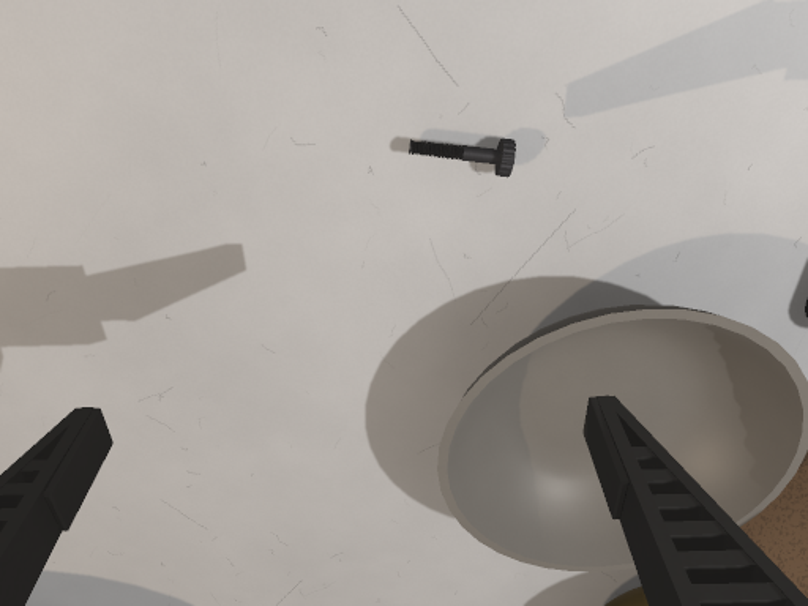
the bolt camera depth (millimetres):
164
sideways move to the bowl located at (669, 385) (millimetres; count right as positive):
97
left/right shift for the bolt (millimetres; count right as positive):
27
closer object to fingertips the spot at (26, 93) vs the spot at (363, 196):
spot at (363, 196)
